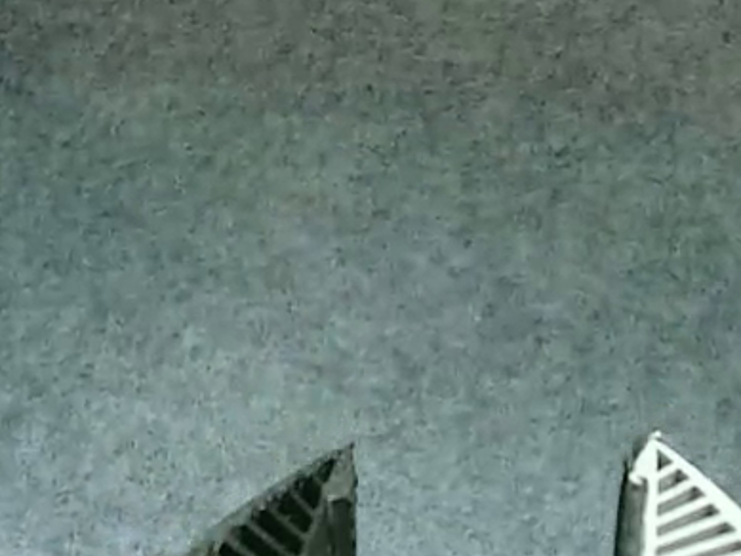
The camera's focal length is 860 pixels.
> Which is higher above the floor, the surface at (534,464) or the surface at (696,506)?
the surface at (696,506)
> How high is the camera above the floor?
290mm
